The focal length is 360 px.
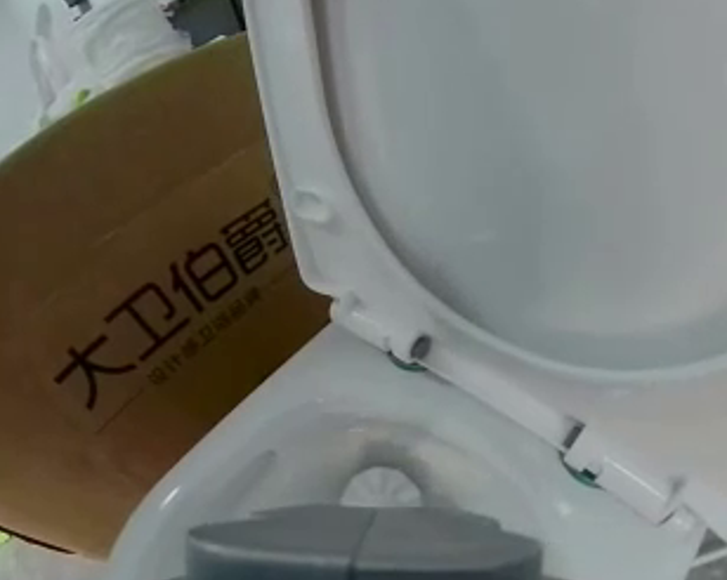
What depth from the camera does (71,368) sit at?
1.105 feet

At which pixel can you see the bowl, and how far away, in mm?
(239, 463), 275 mm

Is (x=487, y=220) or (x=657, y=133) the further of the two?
(x=487, y=220)

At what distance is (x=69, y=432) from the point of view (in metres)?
0.341

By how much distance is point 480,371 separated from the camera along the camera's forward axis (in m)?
0.247

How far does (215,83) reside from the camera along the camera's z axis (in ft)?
1.222

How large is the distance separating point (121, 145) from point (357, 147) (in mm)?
270

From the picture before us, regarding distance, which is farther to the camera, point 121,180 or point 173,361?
point 173,361

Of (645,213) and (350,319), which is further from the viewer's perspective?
(350,319)

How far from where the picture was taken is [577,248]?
6.02 inches

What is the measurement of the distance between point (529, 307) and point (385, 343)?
0.416ft

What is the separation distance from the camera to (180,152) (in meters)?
0.373

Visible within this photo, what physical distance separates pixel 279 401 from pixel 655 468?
11.26 inches

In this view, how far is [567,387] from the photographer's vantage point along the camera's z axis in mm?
183

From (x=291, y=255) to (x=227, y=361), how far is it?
7.10 inches

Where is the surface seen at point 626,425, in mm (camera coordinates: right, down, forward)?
(143, 66, 156)

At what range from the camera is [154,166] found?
357 mm

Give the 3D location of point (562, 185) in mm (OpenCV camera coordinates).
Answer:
(85, -49, 146)
